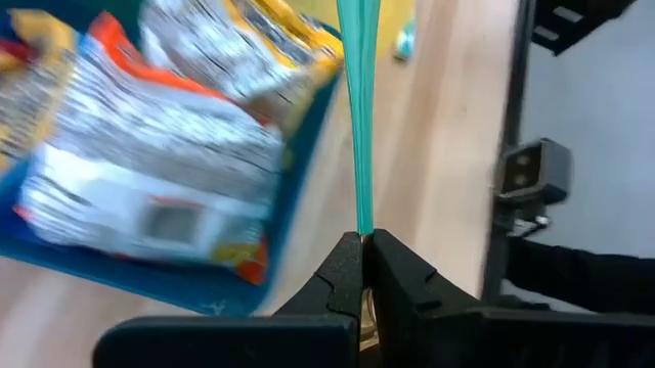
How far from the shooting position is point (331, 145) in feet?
0.874

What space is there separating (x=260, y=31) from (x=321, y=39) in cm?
3.3

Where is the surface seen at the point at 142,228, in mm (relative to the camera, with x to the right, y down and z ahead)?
(-85, 19, 148)

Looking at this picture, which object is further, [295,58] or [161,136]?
[295,58]

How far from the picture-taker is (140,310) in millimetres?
199

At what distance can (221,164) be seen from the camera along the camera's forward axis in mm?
167

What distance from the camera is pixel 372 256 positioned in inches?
3.54

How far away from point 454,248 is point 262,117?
18.9 cm

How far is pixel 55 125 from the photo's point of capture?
14.5cm

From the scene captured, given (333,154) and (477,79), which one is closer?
(333,154)

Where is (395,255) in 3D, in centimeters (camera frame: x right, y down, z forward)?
(1.7, 1.7, 8.5)

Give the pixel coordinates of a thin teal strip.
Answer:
(360,112)

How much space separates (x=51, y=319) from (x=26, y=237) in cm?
6.1

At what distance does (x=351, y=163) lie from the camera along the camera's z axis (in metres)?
0.267

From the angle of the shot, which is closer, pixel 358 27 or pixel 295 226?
pixel 358 27

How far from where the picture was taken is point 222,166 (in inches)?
6.59

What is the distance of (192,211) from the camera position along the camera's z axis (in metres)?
0.161

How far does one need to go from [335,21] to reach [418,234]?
0.660 ft
